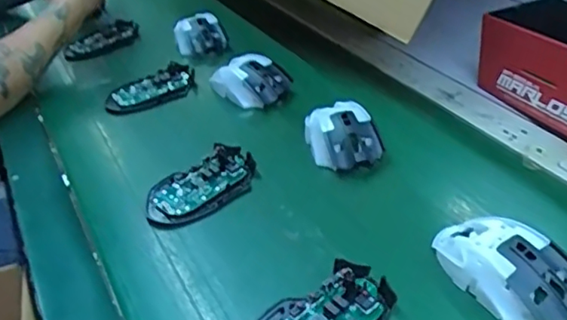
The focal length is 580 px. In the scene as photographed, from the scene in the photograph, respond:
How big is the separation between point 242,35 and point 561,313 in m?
0.548

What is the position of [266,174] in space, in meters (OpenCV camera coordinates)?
(-0.017, 0.014, 0.571)

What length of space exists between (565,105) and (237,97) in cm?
34.8

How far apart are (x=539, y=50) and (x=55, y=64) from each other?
1.892 ft

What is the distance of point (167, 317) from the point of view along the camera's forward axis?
0.443 metres

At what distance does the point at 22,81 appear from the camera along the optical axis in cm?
69.2

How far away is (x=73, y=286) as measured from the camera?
1.542 feet

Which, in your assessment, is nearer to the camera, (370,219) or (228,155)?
(370,219)

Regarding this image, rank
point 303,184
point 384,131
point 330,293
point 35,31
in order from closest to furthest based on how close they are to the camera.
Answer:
1. point 330,293
2. point 303,184
3. point 384,131
4. point 35,31

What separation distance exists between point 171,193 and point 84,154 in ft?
0.495

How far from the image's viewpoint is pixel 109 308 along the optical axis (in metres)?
0.452

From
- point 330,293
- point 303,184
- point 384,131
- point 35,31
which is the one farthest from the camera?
point 35,31

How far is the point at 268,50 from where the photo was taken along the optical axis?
77.0 centimetres

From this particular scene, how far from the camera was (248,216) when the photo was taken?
1.720 ft

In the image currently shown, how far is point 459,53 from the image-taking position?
29.18 inches

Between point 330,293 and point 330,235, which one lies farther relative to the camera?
point 330,235

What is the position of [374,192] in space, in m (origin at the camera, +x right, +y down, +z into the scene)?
(0.085, 0.031, 0.544)

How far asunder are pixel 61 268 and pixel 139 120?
0.226m

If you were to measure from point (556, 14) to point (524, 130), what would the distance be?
0.514 feet

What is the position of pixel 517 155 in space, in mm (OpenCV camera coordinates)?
(229, -5, 566)

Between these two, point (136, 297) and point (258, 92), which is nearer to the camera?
point (136, 297)

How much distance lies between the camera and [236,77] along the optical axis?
26.74 inches

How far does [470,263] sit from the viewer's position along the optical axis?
1.417 ft
